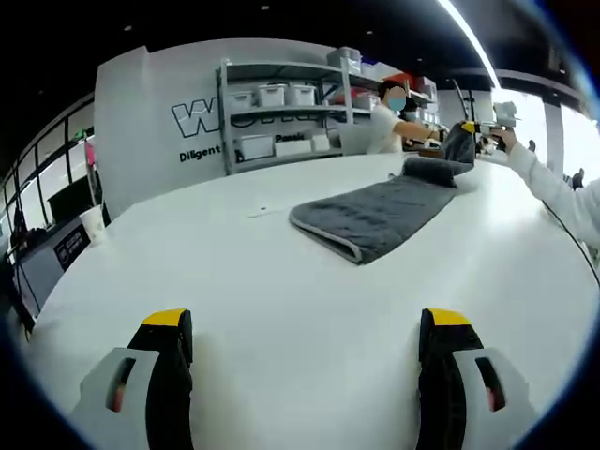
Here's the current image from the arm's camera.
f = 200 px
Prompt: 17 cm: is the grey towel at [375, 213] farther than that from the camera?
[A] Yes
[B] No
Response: A

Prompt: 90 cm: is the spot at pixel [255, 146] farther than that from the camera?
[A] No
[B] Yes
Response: B

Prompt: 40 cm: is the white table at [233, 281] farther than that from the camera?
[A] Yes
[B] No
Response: B

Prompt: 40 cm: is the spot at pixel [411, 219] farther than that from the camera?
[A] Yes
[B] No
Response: B

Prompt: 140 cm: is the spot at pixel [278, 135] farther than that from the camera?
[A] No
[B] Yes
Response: B

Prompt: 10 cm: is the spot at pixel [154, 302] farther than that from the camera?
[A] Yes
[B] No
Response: A

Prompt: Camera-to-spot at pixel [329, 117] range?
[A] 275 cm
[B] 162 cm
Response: A

